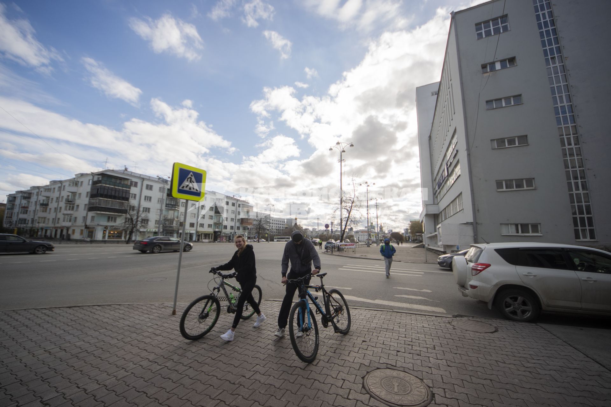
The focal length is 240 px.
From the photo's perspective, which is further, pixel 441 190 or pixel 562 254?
pixel 441 190

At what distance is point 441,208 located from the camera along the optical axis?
36.1 meters

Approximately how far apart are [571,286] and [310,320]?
534cm

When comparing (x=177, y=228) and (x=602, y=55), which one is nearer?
(x=602, y=55)

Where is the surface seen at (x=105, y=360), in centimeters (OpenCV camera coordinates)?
(-266, 210, 320)

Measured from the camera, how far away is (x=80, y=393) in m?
2.53

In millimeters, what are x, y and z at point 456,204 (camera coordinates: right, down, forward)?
(15043, 111, 23844)

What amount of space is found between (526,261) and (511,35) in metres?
23.0

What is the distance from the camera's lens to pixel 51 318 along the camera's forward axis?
15.5 feet

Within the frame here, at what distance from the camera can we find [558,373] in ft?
9.68

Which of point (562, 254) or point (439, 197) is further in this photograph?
point (439, 197)

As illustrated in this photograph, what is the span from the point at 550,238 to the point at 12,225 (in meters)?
118

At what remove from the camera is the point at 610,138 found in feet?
53.3

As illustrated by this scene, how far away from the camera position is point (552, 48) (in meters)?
18.4

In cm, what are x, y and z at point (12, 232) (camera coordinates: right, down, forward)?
(-5711, 562, 4681)

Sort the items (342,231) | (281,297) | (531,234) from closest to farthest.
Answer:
1. (281,297)
2. (531,234)
3. (342,231)

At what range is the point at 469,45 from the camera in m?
20.2

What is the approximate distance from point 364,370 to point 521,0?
29.7 metres

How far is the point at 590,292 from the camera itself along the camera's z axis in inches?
183

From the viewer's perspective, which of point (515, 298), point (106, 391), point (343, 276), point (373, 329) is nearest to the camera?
point (106, 391)

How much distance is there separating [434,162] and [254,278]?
46.2 m

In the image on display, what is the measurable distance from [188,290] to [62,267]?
8.41 meters

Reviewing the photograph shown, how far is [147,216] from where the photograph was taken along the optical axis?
5638cm
